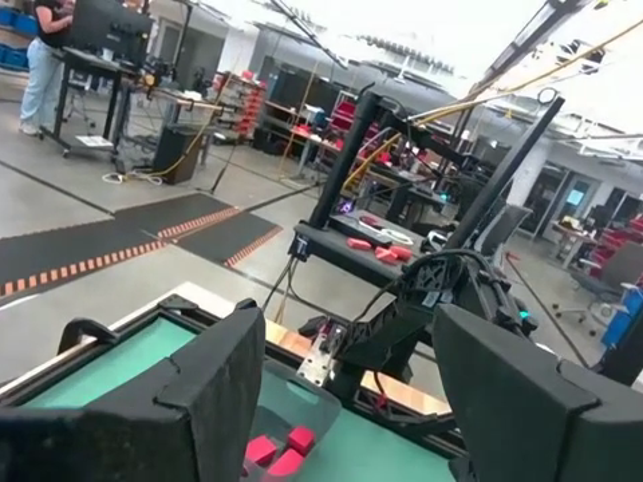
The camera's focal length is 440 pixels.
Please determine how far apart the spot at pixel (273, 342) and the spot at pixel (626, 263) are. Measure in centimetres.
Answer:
around 513.7 cm
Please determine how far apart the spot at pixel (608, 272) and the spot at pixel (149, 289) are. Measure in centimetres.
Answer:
around 474.7 cm
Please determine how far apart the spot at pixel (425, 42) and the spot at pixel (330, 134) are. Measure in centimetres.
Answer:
around 157.3 cm
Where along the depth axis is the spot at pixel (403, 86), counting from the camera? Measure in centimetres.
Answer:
around 512.3 cm
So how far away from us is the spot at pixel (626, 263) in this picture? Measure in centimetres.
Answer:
around 472.0 cm
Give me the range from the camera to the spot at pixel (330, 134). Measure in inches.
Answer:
around 224.3 in
